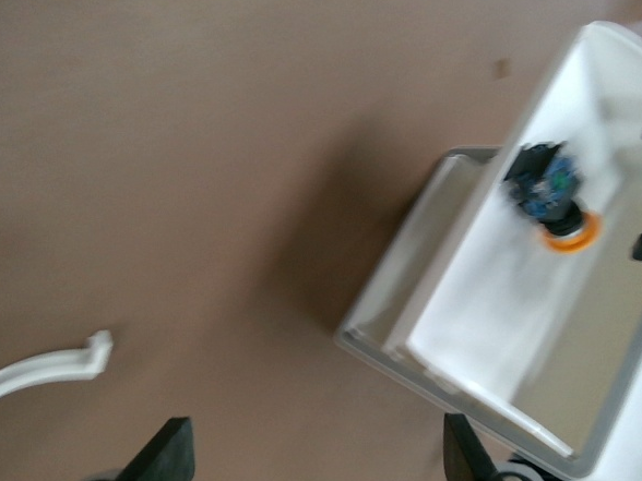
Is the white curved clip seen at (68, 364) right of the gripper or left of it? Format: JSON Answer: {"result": "left"}
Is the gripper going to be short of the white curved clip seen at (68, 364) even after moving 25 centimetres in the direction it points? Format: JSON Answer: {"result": false}
